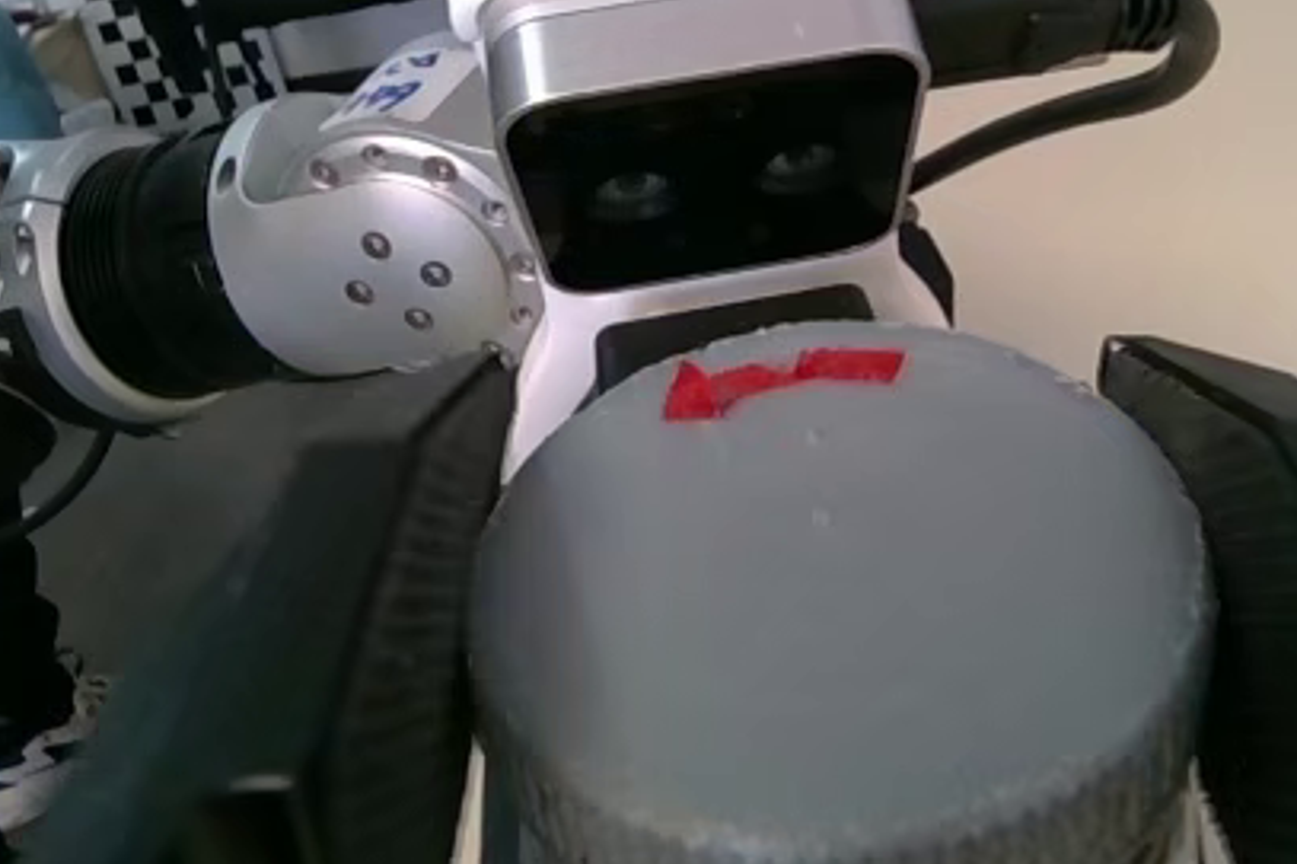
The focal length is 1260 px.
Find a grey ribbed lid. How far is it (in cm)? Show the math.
Pixel: (839, 655)
Edge pixels: (474, 612), (1202, 673)
Span in the image = √((1202 − 474)² + (673 − 612)²) = 731 px
True span ≈ 4.3 cm
Distance = focal length × true span / span in the image = 1260 × 4.3 / 731 = 7.4 cm
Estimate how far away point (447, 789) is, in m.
0.079
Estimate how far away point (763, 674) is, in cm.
7.0
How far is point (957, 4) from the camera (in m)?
0.138
